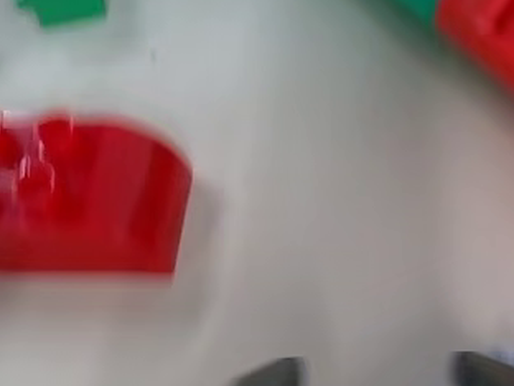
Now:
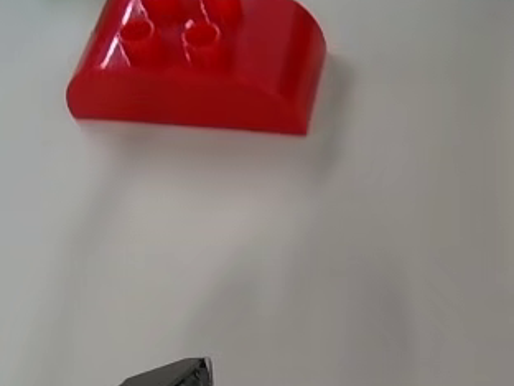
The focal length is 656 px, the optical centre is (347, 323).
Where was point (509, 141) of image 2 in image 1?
[399, 263]
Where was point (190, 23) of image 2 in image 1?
[24, 168]
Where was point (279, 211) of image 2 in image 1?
[148, 366]
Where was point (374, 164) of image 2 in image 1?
[253, 301]
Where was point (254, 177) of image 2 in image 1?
[119, 327]
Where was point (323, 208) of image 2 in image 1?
[198, 358]
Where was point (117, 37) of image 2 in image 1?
out of view
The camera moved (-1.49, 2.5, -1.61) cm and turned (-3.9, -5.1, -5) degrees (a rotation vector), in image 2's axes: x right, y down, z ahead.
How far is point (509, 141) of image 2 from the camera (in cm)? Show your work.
Same point in image 1: (399, 263)
Lens distortion: small
Without the rotation = (399, 263) rotated by (3.9, 5.1, 5) degrees = (466, 224)
Shift in y = 224 - 141 = 83 px
Pixels from centre = 224 - 323 = -99 px
Depth = (focal length × move down - pixels from centre × move ahead) / shift = (656 × 2.5 - (-99) × (-1.61)) / 83 = (1640 - 159.39) / 83 = 1480.61 / 83 = 17.8 cm
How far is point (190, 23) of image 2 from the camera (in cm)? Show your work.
Same point in image 1: (24, 168)
Lens distortion: small
Without the rotation = (24, 168) rotated by (3.9, 5.1, 5) degrees = (104, 102)
Shift in x = 104 - 190 = -86 px
Pixels from centre = 104 - 347 = -243 px
Depth = (focal length × move right - pixels from centre × move ahead) / shift = (656 × (-1.49) - (-243) × (-1.61)) / (-86) = (-977.44 - 391.23) / (-86) = -1368.67 / (-86) = 15.9 cm
